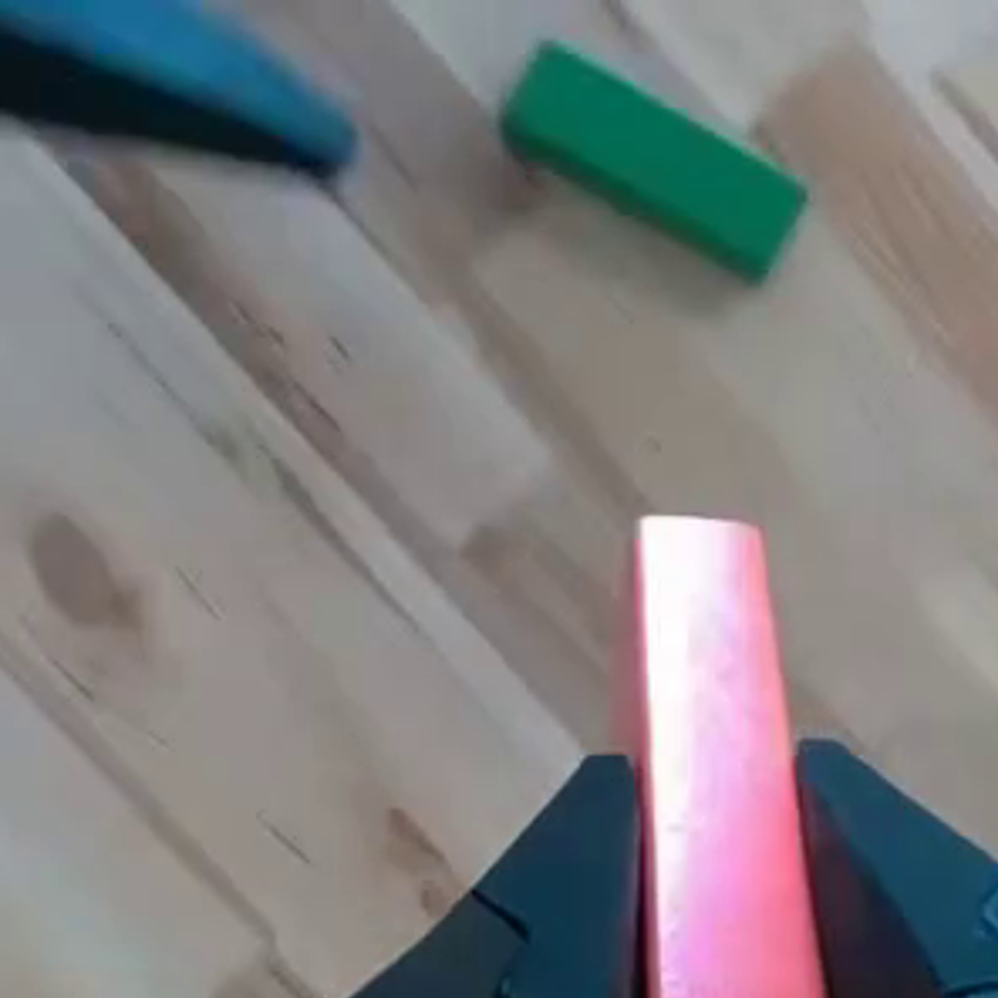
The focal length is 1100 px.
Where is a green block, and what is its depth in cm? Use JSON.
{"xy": [672, 173], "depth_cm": 26.0}
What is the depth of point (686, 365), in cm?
27.5
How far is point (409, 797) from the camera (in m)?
0.28
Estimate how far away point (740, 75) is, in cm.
27.4
